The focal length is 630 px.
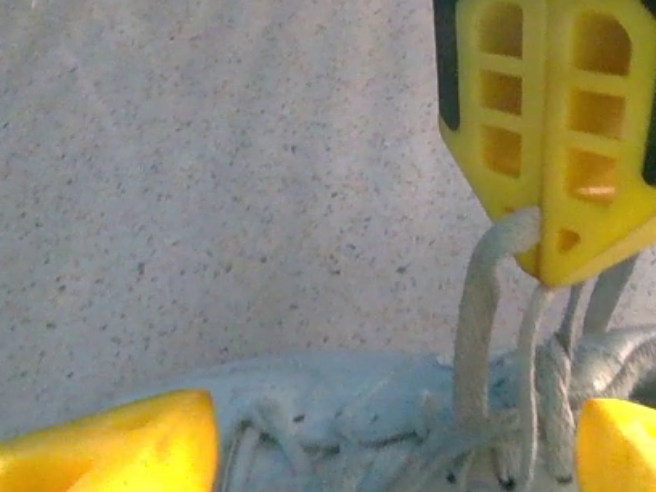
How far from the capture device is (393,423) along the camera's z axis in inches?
6.66

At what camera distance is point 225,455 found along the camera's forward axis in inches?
7.33

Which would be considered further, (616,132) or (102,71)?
(102,71)

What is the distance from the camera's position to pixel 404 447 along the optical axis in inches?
6.26

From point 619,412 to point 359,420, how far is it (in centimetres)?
10.5

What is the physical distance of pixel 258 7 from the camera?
43.8 cm

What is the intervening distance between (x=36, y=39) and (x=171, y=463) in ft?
1.467

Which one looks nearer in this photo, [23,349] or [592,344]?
[592,344]

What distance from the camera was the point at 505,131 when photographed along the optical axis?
12.2 cm

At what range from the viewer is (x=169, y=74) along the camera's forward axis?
1.333 feet

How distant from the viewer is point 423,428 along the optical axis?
158 mm

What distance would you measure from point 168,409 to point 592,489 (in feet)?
0.195

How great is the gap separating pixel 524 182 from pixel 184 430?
0.073 meters

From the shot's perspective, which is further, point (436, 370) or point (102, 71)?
point (102, 71)

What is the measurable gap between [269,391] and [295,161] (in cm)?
16.9

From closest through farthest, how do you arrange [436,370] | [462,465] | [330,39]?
[462,465] → [436,370] → [330,39]

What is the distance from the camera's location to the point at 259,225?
32.4cm

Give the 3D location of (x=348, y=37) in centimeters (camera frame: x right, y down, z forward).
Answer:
(1.3, -13.7, 40.5)

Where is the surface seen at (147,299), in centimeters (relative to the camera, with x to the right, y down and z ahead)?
(-8.5, 2.5, 30.8)

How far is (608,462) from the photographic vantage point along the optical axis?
0.081m

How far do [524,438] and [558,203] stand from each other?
0.056m

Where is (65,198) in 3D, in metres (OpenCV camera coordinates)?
(-0.143, -0.026, 0.355)

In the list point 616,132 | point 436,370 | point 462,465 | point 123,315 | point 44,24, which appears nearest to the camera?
point 616,132
